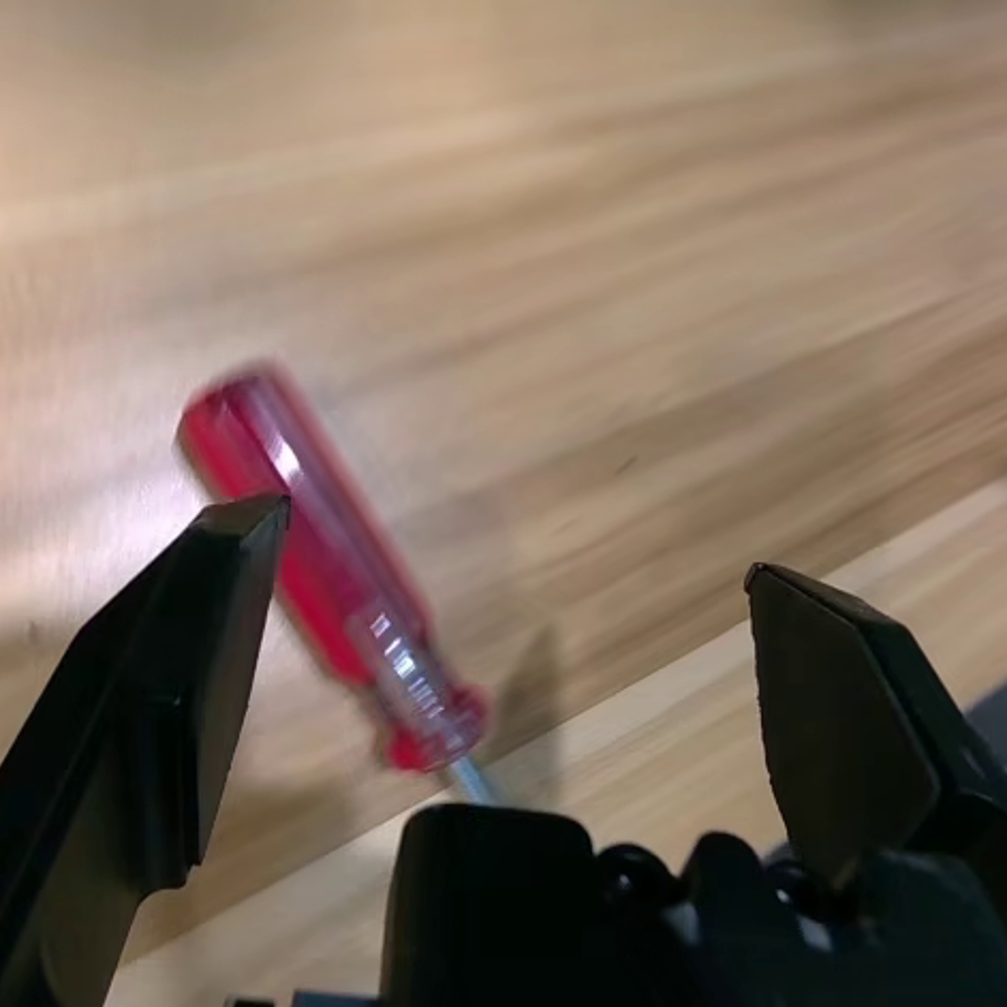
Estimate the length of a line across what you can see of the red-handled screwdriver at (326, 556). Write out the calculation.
True span ≈ 8.6 cm
Opposite edges: (214, 386), (459, 757)
Span in the image = √((459 - 214)² + (757 - 386)²) = 445 px
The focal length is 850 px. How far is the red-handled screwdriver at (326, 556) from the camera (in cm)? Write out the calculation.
Depth = focal length · true span / span in the image = 850 · 8.6 / 445 = 16.4 cm
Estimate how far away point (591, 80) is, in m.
0.220
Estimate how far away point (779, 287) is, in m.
0.224
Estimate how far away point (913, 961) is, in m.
0.058
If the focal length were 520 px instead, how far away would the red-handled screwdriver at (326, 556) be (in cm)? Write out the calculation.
Depth = focal length · true span / span in the image = 520 · 8.6 / 445 = 10.0 cm
